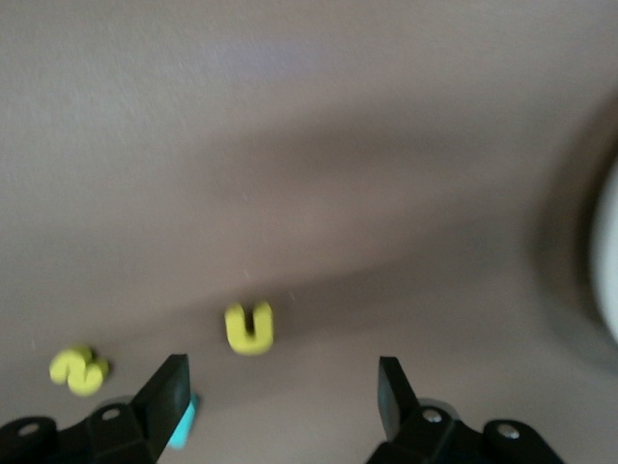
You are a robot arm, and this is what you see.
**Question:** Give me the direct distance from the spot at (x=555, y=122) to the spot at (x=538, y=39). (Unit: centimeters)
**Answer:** Somewhere around 3.9 centimeters.

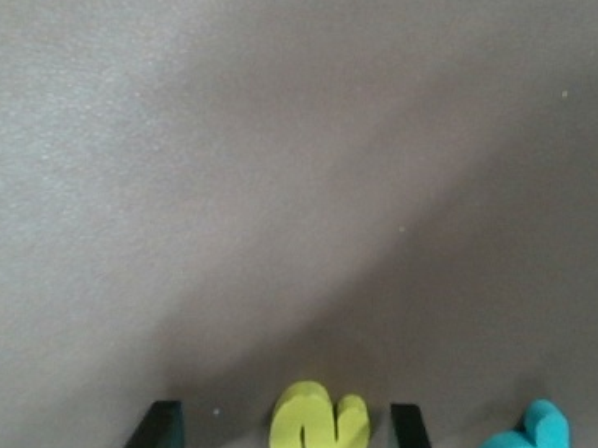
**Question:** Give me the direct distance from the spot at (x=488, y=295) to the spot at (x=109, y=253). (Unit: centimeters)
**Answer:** Somewhere around 9.5 centimeters.

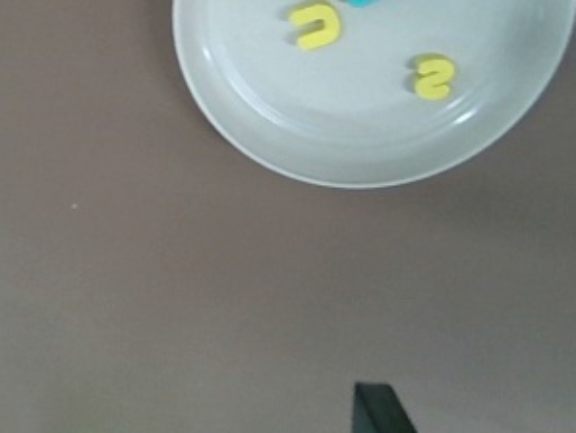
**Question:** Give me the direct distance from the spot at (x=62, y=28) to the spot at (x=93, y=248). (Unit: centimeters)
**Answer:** Somewhere around 14.9 centimeters.

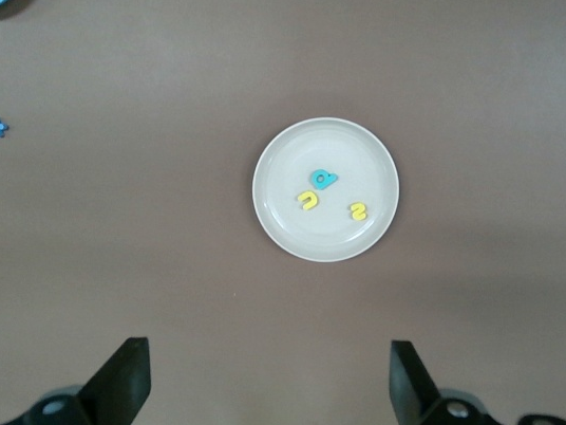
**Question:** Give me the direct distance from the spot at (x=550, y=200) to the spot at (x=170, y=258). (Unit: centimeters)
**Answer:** Somewhere around 55.1 centimeters.

